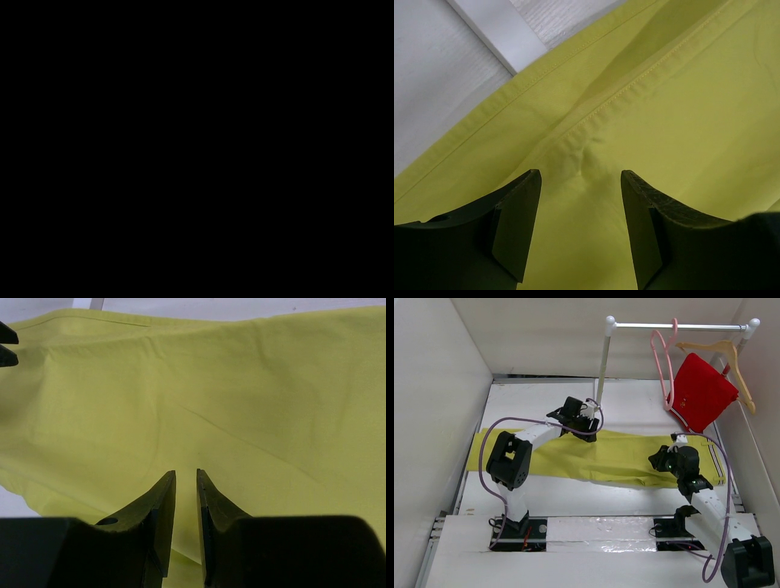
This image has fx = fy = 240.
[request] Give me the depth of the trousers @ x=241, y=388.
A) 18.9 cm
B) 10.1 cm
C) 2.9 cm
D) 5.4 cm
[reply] A
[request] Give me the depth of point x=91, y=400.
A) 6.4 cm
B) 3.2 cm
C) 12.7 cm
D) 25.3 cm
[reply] D
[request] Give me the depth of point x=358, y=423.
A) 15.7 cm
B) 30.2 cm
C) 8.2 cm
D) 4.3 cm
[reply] A
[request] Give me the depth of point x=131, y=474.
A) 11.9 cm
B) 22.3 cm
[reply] B
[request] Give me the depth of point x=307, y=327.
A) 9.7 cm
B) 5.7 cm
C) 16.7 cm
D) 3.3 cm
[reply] C
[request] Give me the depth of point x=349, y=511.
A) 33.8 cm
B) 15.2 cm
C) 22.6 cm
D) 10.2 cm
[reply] B
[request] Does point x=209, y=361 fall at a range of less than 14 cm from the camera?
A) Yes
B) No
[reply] B
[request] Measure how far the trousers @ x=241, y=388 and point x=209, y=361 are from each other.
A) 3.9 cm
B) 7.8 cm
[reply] A
